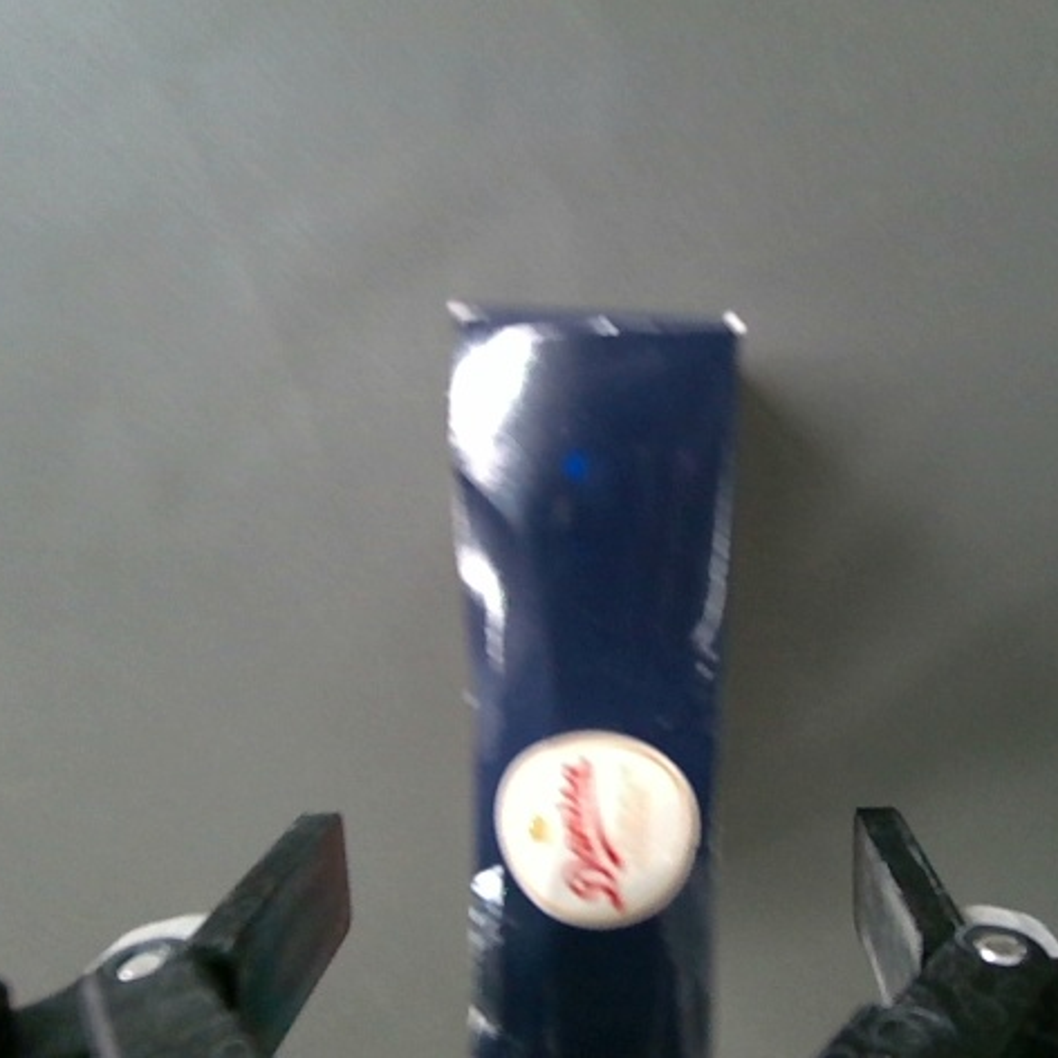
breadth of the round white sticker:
3.4cm.
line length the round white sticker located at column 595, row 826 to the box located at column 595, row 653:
2.9cm.
